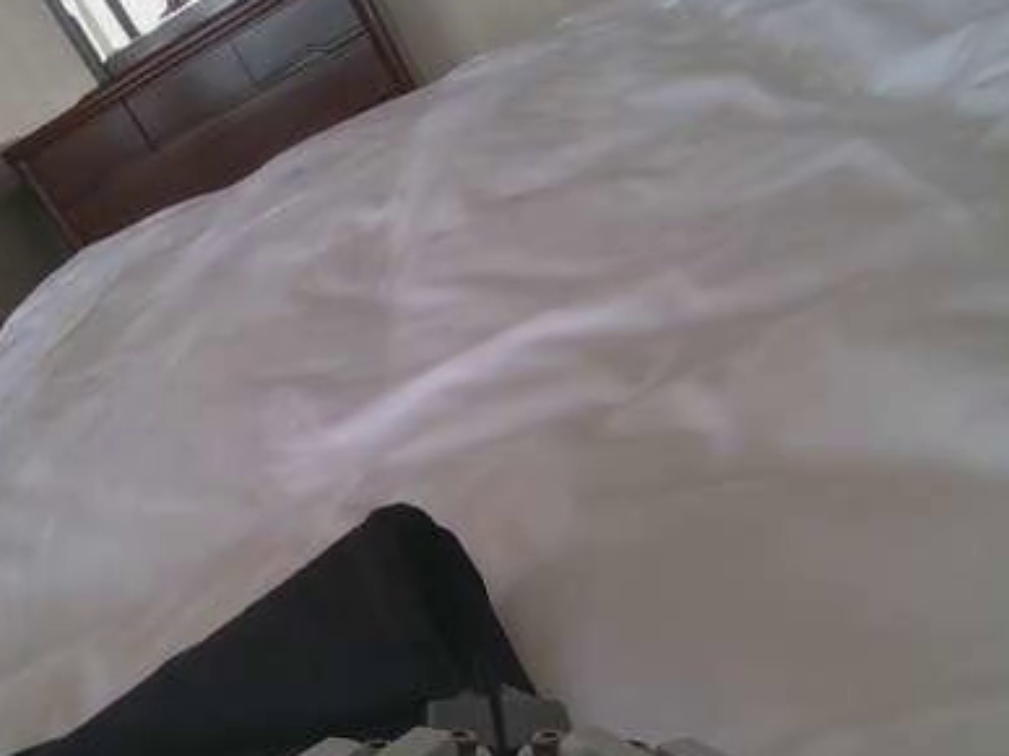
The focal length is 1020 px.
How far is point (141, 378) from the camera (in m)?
0.732
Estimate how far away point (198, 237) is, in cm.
119.2
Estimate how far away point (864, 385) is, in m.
0.285
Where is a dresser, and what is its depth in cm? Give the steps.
Pixel: (300, 58)
Edges: (37, 193), (378, 15)
Size in pixels = √((378 - 37)² + (193 - 15)²) = 385 px
Physical size ≈ 112.8 cm
Distance = focal length × physical size / size in pixels = 1020 × 112.8 / 385 = 298.8 cm
